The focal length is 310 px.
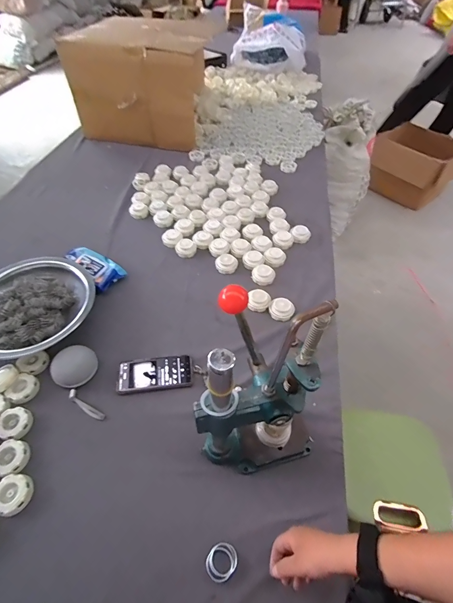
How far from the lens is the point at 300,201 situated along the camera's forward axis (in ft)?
4.05

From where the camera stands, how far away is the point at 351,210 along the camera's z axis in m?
2.23

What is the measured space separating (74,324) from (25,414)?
238 mm

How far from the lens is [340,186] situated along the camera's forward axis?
2121 millimetres

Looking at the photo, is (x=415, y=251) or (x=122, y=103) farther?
(x=415, y=251)

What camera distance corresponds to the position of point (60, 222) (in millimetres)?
1296

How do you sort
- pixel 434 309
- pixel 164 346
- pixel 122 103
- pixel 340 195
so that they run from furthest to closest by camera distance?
pixel 340 195 > pixel 434 309 > pixel 122 103 > pixel 164 346

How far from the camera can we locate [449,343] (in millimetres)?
1788

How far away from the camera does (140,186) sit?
4.226 ft

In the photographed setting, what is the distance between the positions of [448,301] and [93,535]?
209.8 centimetres

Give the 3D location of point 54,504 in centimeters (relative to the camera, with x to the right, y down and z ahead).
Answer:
(-34.9, 41.3, 62.3)

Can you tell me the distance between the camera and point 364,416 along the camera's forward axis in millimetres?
1020

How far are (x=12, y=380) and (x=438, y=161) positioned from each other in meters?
2.80

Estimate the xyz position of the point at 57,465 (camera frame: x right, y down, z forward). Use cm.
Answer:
(-36.6, 35.5, 66.7)

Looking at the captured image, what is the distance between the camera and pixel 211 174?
4.276 feet

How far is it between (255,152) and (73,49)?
847mm

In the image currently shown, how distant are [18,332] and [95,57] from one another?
1.17 m

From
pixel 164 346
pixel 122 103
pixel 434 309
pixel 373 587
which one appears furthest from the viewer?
pixel 434 309

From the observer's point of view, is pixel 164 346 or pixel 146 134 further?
pixel 146 134

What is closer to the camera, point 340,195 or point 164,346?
point 164,346

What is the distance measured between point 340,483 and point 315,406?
0.488ft

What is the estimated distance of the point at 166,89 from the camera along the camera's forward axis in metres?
1.32

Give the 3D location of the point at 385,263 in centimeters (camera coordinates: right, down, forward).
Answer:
(104.8, -25.0, 211.0)
